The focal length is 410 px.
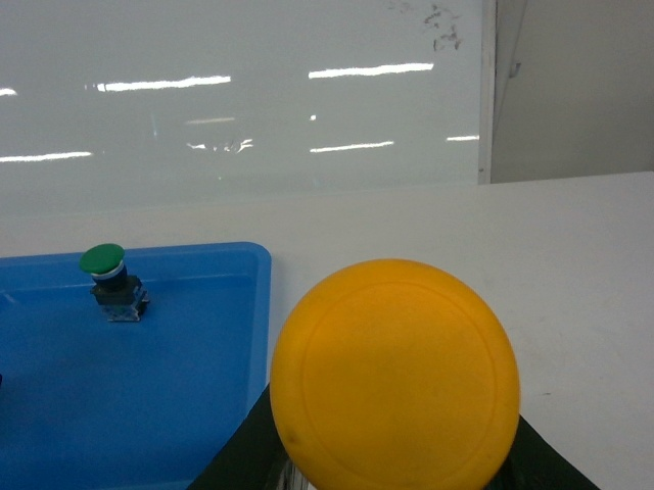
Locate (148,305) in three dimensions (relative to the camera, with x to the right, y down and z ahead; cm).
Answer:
(-19.3, 5.3, 42.5)

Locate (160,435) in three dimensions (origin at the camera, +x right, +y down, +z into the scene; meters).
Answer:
(-0.137, 0.143, 0.321)

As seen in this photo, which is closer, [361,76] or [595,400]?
[595,400]

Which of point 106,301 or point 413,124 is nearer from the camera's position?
point 106,301

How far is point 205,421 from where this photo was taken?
0.329 m

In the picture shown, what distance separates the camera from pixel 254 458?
0.062 metres

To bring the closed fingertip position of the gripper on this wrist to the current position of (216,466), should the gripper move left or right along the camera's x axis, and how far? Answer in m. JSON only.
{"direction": "left", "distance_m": 0.027}

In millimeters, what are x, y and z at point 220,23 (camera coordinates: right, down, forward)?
(-148, -300, 526)

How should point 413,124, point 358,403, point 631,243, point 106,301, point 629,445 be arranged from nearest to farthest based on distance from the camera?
point 358,403 → point 629,445 → point 106,301 → point 631,243 → point 413,124

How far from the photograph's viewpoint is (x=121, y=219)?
0.563 m

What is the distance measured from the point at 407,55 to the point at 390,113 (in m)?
0.081

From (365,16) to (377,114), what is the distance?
0.128 m

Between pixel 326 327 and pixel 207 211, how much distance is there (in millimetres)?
537

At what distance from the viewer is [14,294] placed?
0.445m

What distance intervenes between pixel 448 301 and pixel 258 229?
1.585 feet

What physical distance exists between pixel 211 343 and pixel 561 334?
33.9 cm

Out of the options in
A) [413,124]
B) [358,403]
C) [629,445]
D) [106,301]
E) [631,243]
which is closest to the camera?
[358,403]

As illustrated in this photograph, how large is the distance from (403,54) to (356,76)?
0.236 ft

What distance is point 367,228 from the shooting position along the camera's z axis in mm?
532

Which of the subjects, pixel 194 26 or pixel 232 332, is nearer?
pixel 232 332

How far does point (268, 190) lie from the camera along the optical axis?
0.602 metres

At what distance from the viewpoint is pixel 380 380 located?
6.4cm

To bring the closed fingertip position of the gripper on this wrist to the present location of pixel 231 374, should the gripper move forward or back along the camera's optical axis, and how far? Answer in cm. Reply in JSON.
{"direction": "forward", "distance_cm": 25.9}

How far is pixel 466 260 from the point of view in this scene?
481 mm

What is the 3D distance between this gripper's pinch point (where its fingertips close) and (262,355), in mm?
256

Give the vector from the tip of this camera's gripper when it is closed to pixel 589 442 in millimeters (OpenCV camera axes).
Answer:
(190, 124, 216)

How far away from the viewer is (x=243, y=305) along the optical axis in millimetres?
422
